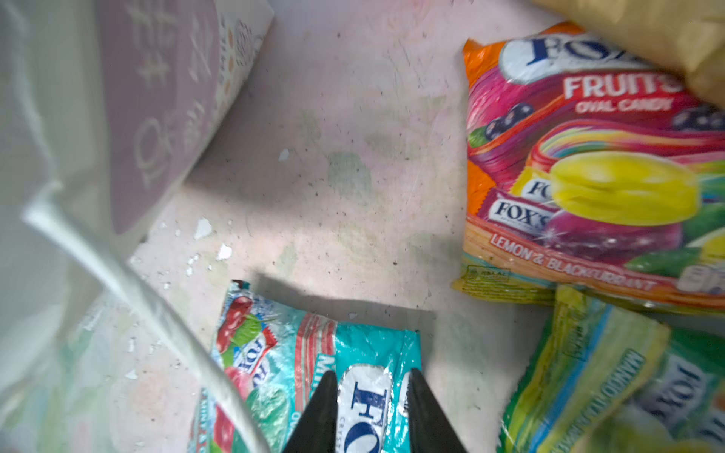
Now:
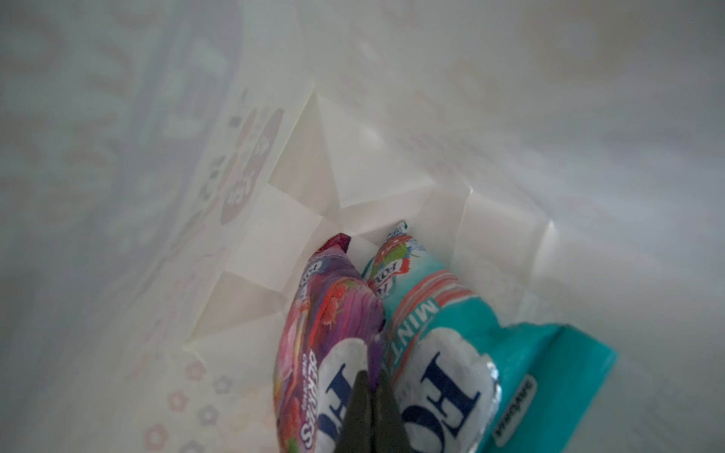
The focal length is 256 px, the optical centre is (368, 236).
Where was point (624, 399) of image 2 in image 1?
[309, 92]
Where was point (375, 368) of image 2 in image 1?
on the gripper
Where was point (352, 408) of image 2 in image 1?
on the gripper
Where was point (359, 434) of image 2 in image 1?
on the gripper
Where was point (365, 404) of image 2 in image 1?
on the gripper
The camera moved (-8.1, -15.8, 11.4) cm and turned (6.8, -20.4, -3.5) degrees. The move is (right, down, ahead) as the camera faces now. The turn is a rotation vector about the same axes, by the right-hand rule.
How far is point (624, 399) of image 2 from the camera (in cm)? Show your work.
Same point in image 1: (309, 92)
Lens distortion: small, but non-square pixels can throw off triangulation
Estimated depth ~ 11.7 cm
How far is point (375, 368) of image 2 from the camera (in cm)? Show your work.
Same point in image 1: it moves with the camera, so can't triangulate
Estimated depth ~ 9.4 cm
